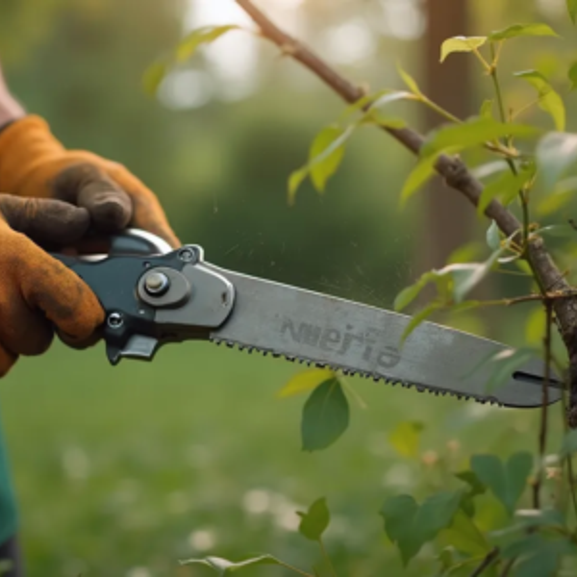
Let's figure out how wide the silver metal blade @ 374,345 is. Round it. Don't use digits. Four centimetres.
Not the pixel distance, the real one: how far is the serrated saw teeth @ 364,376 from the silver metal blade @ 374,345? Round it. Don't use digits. Two centimetres.
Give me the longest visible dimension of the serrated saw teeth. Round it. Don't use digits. Eighteen centimetres.
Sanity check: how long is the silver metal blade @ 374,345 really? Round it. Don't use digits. Twenty-three centimetres.
